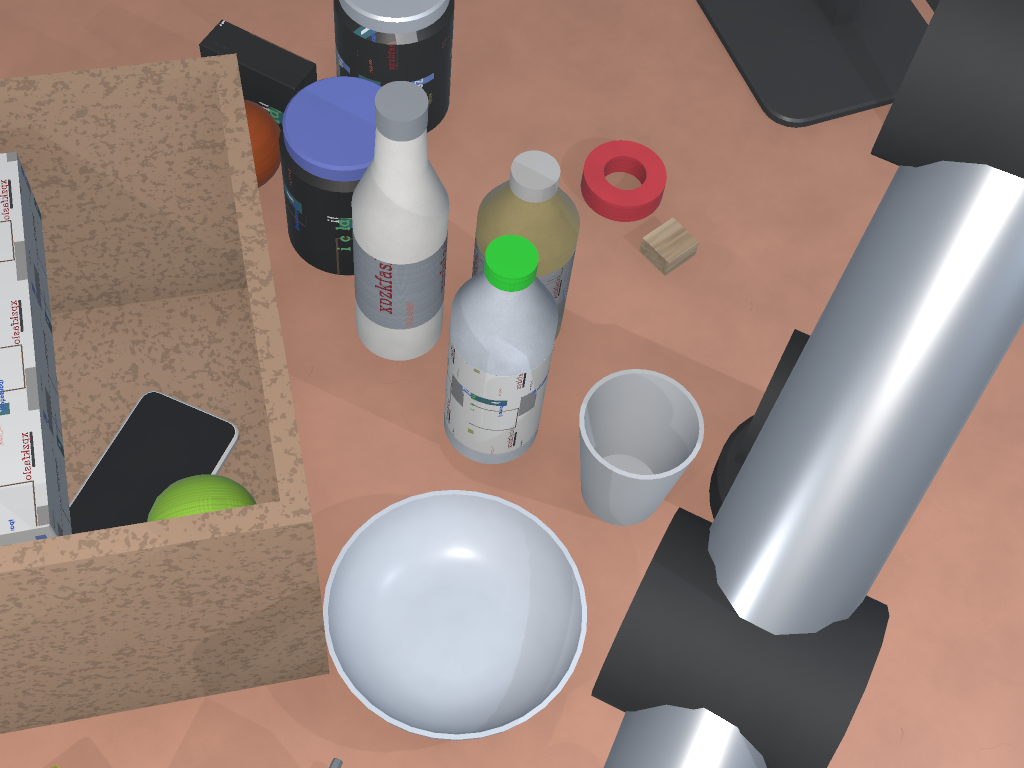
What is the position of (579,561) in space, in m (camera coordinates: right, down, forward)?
(0.043, 0.114, 0.916)

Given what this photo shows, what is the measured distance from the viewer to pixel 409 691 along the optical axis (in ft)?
2.815

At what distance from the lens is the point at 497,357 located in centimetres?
83.1

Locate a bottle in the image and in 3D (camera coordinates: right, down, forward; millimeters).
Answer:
(499, 355), at (-7, -17, 830)

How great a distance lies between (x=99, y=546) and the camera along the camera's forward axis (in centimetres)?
66.3

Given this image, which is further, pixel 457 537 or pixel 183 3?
pixel 183 3

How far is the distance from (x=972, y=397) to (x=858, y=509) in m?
0.060

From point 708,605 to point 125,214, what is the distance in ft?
1.655

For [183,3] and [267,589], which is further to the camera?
[183,3]

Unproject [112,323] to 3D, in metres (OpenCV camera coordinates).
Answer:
(-0.273, -0.041, 0.977)

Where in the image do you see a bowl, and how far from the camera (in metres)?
(455, 615), 0.887 metres

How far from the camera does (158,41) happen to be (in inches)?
43.78

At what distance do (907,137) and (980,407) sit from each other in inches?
20.95

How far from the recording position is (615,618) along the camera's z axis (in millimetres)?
899

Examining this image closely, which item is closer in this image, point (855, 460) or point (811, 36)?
point (855, 460)

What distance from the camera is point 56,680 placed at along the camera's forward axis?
0.781 metres

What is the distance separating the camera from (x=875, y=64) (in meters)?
1.142

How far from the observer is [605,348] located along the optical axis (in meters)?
0.999

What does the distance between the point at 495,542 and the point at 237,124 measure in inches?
11.91
